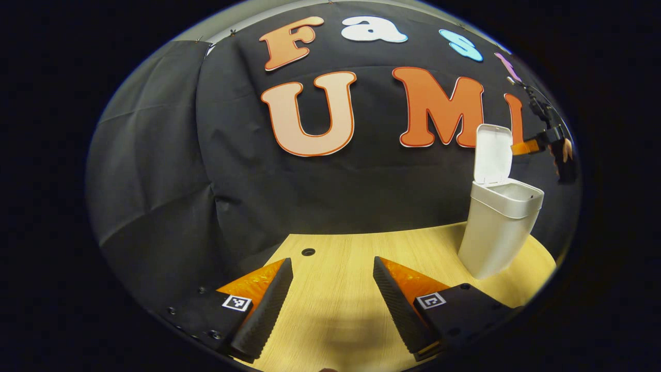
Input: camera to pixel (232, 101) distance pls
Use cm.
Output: around 41.7 cm
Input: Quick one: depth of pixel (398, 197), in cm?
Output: around 50.9 cm
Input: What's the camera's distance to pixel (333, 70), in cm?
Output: around 36.7 cm
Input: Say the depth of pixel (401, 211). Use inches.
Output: around 20.9 in
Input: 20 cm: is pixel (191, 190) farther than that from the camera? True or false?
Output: true
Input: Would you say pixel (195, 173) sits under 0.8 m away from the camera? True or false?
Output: true
